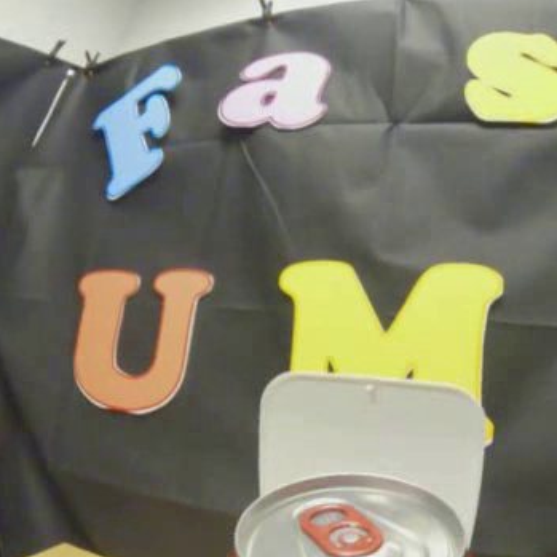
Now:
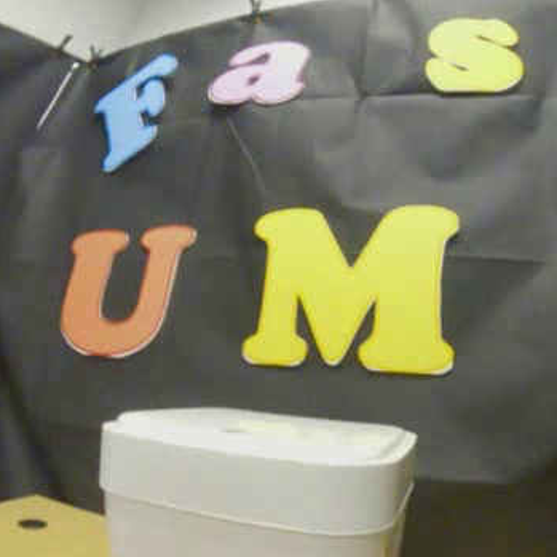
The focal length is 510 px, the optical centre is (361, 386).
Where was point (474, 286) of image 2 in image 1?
[517, 354]
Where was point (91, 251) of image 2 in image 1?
[100, 293]
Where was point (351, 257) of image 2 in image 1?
[386, 320]
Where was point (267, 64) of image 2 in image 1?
[283, 80]
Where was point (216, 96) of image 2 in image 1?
[227, 117]
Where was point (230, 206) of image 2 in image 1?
[250, 249]
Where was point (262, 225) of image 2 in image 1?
[286, 278]
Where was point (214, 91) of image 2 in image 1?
[225, 111]
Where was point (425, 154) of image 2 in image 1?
[464, 196]
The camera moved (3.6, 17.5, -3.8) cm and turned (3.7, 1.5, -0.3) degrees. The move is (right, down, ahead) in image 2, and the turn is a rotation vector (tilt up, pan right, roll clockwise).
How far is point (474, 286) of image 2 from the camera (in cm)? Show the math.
Match in image 1: (517, 354)
Lens distortion: too large to triangulate
Depth by eye ~ 77.0 cm
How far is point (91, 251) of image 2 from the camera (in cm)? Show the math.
Match in image 1: (100, 293)
Lens distortion: too large to triangulate
Depth by eye ~ 94.6 cm
